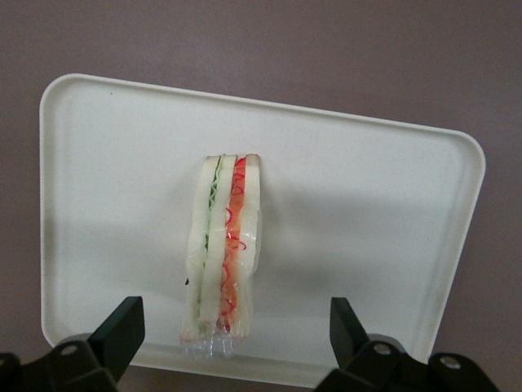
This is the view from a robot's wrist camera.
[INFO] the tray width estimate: 27.1 cm
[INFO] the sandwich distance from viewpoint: 21.7 cm
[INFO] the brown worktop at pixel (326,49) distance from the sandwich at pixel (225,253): 18.3 cm
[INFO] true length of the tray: 38.0 cm
